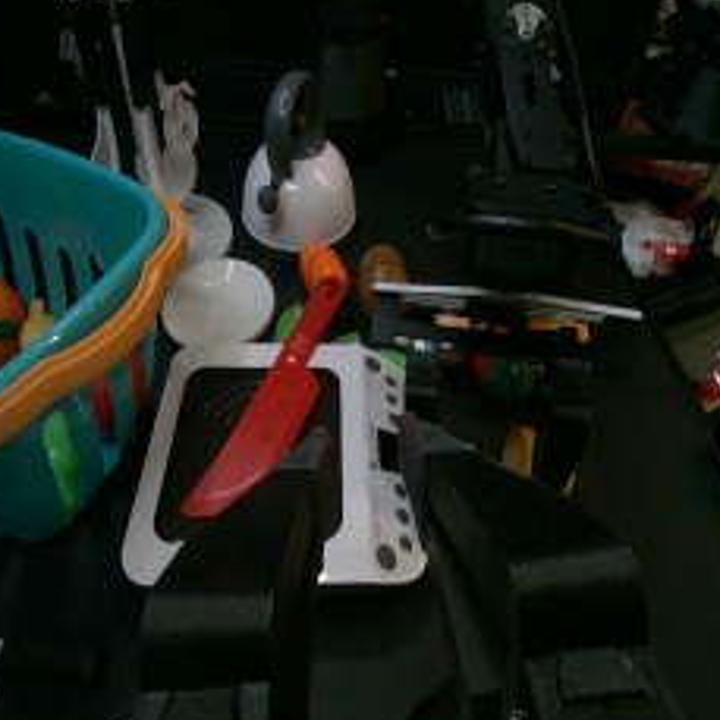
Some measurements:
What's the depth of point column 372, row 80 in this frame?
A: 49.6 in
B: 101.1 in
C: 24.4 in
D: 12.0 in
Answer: C
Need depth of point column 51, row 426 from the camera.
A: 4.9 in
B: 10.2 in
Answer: B
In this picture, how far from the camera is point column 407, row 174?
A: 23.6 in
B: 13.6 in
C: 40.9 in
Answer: A
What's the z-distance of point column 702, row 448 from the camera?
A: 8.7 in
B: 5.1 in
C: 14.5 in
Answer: C
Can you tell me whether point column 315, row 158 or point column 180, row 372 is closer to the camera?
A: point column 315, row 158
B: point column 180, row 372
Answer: B
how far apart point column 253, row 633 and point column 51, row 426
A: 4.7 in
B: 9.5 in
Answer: B
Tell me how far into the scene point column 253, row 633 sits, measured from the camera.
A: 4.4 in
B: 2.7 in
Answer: B
